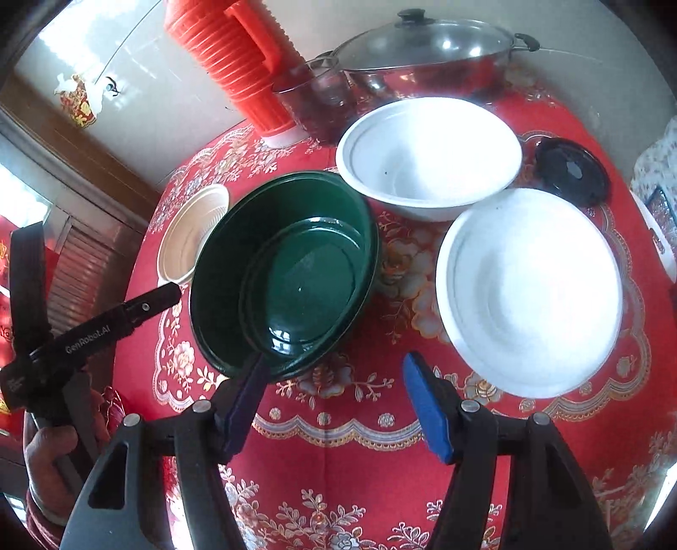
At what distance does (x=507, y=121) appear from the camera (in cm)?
20.4

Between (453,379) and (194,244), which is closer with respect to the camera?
(453,379)

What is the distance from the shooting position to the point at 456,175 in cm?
20.9

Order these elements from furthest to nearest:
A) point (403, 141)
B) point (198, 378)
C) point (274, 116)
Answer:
point (274, 116) > point (198, 378) > point (403, 141)

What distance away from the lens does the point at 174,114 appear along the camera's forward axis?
43.8 centimetres

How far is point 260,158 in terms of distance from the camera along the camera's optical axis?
1.203 feet

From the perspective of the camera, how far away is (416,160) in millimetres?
229

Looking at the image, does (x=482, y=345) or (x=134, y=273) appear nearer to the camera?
(x=482, y=345)

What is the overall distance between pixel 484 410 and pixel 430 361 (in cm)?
10.2

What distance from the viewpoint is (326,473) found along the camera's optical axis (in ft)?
0.544

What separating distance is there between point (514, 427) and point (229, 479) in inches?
10.20

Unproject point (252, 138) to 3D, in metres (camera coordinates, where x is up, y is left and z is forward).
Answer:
(0.276, 0.156, 0.416)

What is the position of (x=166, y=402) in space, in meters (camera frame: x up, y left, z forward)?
(-0.155, 0.225, 0.266)

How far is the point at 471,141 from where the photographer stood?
18.5cm

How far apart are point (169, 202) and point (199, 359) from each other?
1.391ft

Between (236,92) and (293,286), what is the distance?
0.899 ft

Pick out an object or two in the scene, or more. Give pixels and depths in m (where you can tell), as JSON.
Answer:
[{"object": "white plate", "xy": [528, 292], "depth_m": 0.148}, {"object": "white bowl", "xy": [429, 152], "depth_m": 0.221}, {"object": "green bowl", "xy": [287, 275], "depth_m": 0.250}, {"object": "black lid", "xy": [571, 169]}]

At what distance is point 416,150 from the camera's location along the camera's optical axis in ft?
0.735
